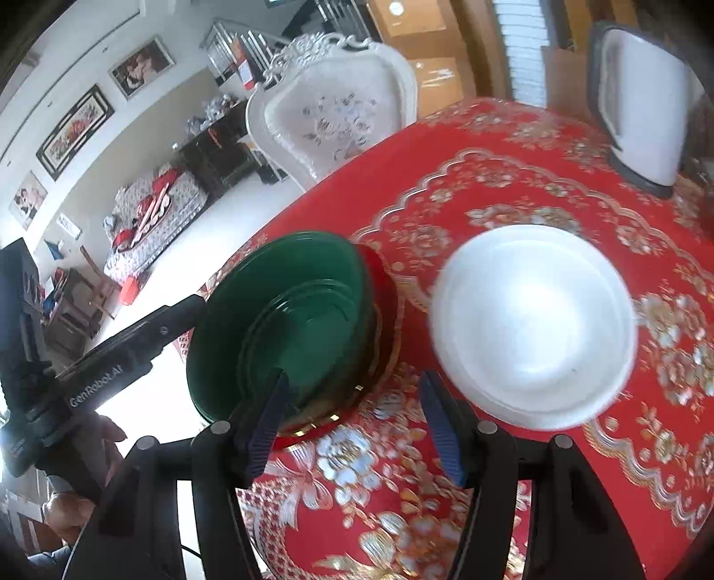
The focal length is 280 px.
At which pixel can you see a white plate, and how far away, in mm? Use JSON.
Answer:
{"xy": [530, 321], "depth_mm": 191}

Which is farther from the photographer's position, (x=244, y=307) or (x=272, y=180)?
(x=272, y=180)

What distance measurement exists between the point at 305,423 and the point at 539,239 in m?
0.210

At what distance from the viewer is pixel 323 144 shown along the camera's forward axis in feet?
2.272

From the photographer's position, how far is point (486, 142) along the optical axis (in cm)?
35.4

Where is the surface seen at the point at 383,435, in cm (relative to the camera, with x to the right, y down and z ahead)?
(2.3, 10.0, 19.1)

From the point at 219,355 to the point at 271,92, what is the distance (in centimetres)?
69.9

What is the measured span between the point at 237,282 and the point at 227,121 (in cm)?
317.2

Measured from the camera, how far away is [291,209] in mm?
423

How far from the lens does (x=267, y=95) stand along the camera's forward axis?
0.558 meters

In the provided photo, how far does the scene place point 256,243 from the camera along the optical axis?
402 mm

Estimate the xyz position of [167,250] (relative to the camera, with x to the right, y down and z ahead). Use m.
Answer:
(-2.135, -0.613, 2.597)

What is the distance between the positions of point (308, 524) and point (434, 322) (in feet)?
0.609

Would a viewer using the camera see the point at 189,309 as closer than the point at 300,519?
Yes

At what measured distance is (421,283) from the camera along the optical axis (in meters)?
0.255

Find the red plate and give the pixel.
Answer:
[385, 307]

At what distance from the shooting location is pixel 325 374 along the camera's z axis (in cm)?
14.4

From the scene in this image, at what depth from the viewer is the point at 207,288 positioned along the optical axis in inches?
15.26

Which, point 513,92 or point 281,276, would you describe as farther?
point 513,92
